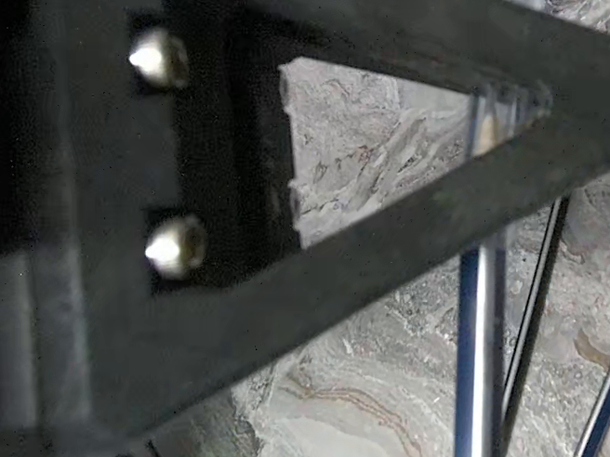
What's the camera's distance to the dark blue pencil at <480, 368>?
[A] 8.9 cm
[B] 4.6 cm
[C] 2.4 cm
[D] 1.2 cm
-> A
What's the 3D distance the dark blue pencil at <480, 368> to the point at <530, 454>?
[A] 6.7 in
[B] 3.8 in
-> A
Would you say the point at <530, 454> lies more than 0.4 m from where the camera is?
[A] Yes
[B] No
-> B
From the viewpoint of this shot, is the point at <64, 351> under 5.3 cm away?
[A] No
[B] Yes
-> A
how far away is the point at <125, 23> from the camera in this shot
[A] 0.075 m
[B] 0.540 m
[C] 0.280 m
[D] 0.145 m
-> A
